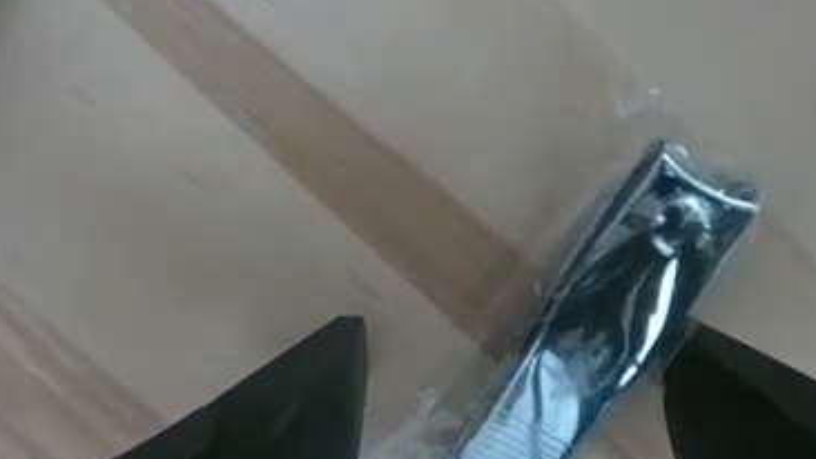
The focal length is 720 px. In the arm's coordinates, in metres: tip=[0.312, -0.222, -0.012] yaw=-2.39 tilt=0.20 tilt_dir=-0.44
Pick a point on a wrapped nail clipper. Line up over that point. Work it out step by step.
Wrapped nail clipper: pixel (569, 370)
Going straight down, the gripper lands at: (524, 349)
Gap right in the image ≈ 0.006 m
Gap up in the image ≈ 0.000 m
Image right, in the arm's axes = (cos(yaw), sin(yaw)) = (cos(-2.39), sin(-2.39)) = (-0.731, -0.683)
Image up, in the arm's axes = (-sin(yaw), cos(yaw)) = (0.683, -0.731)
Move = gap right × image right + gap up × image up = 0.006 × (-0.731, -0.683) + 0.000 × (0.683, -0.731) = (-0.004, -0.004) m
Target = tip + move = (0.312, -0.222) + (-0.004, -0.004) = (0.308, -0.226) m
Length of the move = √((-0.004)² + (-0.004)²) = 0.006 m
Lined up to begin with (within 0.02 m)? 0.006 < 0.02, so yes
